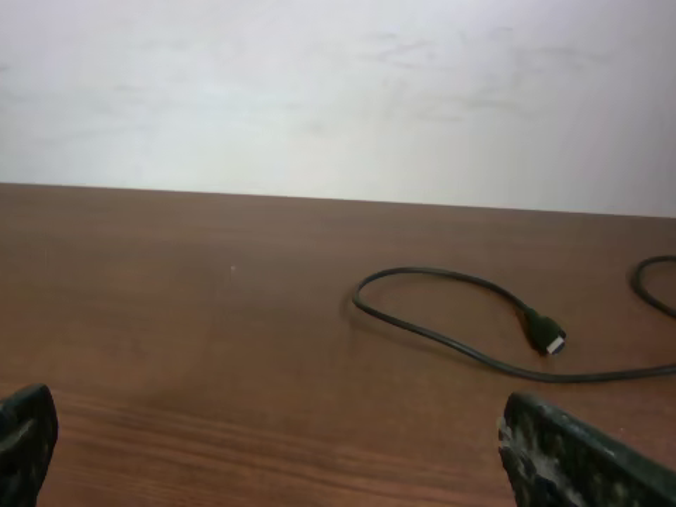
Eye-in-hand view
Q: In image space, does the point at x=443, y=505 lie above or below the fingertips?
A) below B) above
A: A
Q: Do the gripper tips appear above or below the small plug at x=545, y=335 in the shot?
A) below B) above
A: A
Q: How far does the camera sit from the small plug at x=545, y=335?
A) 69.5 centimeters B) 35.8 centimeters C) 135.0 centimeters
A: B
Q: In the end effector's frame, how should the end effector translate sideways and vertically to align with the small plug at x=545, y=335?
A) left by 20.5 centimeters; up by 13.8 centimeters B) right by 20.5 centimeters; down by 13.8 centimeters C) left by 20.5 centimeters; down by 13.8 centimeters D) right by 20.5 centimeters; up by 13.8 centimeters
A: B
